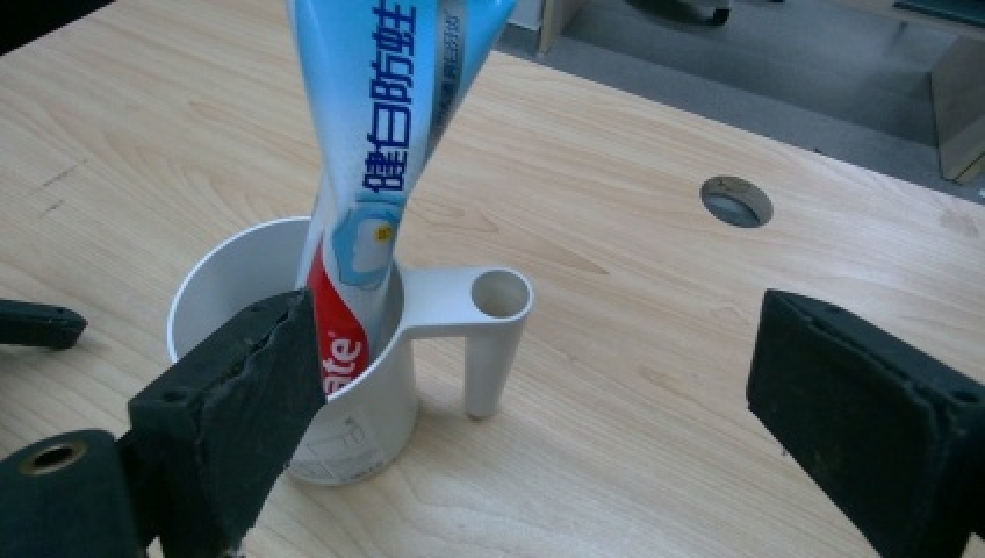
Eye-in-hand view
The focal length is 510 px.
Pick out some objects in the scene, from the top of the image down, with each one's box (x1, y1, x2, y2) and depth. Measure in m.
1. toothpaste tube: [288, 0, 513, 393], 0.114 m
2. white plastic cup: [167, 216, 534, 486], 0.173 m

